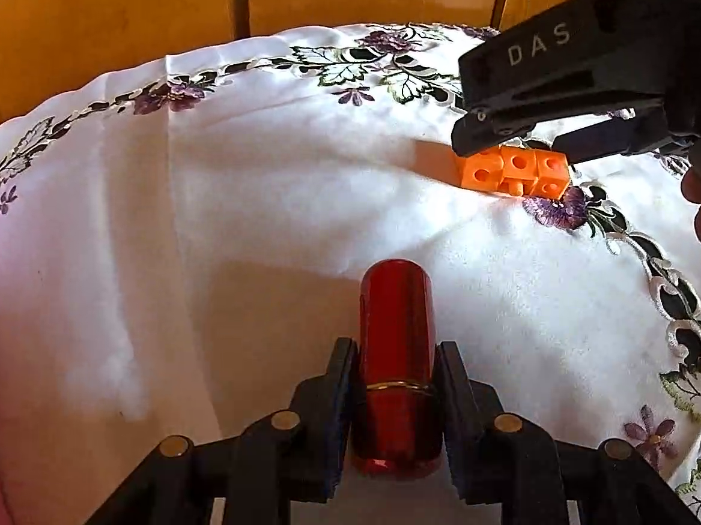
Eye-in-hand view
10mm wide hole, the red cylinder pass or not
No.

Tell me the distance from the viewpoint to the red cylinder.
Approx. 87mm.

